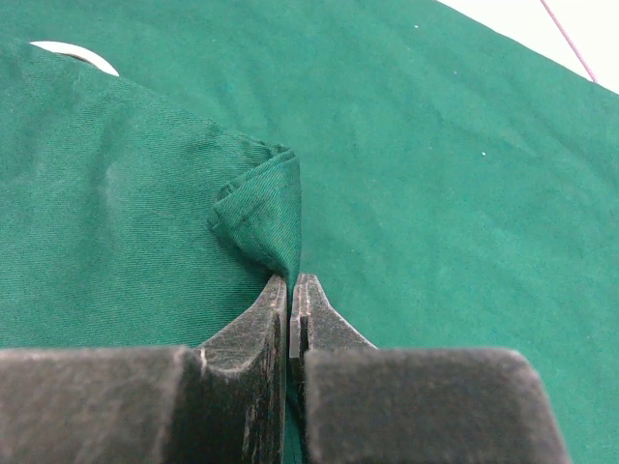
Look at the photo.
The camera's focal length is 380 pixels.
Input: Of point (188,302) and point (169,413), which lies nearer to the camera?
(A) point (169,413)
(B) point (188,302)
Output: A
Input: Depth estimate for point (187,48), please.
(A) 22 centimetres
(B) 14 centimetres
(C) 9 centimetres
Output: A
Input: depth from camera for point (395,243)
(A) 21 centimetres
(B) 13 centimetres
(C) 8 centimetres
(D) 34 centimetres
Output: A
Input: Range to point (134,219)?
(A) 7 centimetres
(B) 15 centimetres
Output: B
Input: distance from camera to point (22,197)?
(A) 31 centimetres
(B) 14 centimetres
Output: B
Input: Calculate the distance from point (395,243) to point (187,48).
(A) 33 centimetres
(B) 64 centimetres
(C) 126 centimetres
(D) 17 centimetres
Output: D
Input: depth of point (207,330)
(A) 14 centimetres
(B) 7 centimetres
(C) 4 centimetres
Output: A
